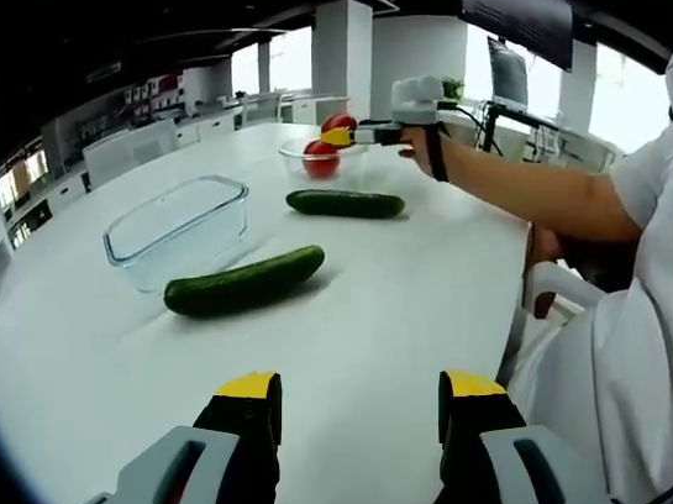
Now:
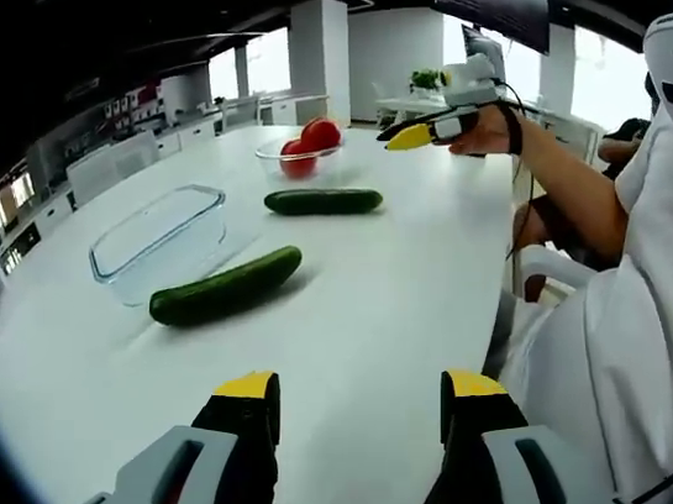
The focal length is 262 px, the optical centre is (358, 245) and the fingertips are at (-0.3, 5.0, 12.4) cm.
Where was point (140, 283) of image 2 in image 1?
[155, 270]
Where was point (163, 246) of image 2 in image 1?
[182, 235]
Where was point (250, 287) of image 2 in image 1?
[270, 282]
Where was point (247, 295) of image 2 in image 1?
[267, 291]
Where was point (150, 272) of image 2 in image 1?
[166, 259]
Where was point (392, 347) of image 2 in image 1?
[406, 352]
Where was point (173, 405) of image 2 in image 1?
[182, 397]
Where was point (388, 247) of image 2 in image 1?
[408, 253]
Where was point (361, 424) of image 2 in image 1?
[369, 426]
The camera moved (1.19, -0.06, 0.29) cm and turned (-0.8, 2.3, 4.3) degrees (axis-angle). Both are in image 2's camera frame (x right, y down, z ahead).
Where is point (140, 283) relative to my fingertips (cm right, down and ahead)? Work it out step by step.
In image 1: (155, 270)
Lens distortion: too large to triangulate
Estimated depth ~ 20.1 cm
Right of the camera ~ -23.0 cm
Down from the camera ~ 4.0 cm
Offset = (right, down, depth) - fingertips = (-23.0, 4.0, 20.1) - (-0.3, 5.0, 12.4) = (-22.7, -1.0, 7.7) cm
If I closed now, would that point be between the fingertips? no
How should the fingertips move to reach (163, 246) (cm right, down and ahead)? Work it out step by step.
In image 1: (182, 235)
Lens distortion: too large to triangulate
Estimated depth ~ 21.4 cm
Right of the camera ~ -20.1 cm
Down from the camera ~ 0.1 cm
Offset = (right, down, depth) - fingertips = (-20.1, 0.1, 21.4) - (-0.3, 5.0, 12.4) = (-19.8, -4.9, 9.0) cm
If I closed now, would that point be between the fingertips? no
